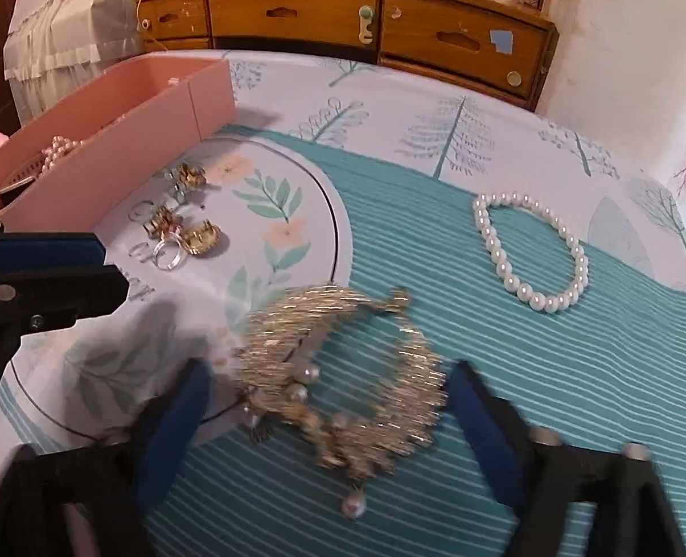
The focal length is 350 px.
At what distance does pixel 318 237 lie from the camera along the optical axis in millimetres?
146

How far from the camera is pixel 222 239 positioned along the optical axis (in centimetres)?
14.4

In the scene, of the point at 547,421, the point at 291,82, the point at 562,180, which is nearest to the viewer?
the point at 547,421

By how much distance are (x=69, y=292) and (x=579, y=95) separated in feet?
1.527

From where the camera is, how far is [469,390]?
9.3 centimetres

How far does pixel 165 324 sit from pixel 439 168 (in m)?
0.157

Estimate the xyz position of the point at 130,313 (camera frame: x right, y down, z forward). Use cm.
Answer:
(-8.3, 1.4, 11.8)

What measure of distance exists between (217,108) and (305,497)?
21.9 cm

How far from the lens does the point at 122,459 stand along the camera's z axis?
0.059m

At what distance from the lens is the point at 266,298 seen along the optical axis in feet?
0.416

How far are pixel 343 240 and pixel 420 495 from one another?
0.101m

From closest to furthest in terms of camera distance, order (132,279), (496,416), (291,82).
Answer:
(496,416), (132,279), (291,82)

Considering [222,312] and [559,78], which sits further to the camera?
[559,78]

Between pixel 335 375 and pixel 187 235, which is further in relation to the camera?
pixel 187 235

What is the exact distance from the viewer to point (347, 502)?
0.281 ft

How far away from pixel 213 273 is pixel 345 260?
0.173 feet

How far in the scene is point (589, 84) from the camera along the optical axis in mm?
274

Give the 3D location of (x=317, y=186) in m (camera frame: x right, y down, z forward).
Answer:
(-0.012, -0.045, 0.167)

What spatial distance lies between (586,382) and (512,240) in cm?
7.4

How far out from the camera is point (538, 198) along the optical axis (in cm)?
17.4

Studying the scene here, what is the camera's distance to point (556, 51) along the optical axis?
39.9 cm

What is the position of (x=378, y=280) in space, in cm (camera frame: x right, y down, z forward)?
(1.4, 0.1, 13.4)

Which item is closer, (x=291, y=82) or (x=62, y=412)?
(x=62, y=412)
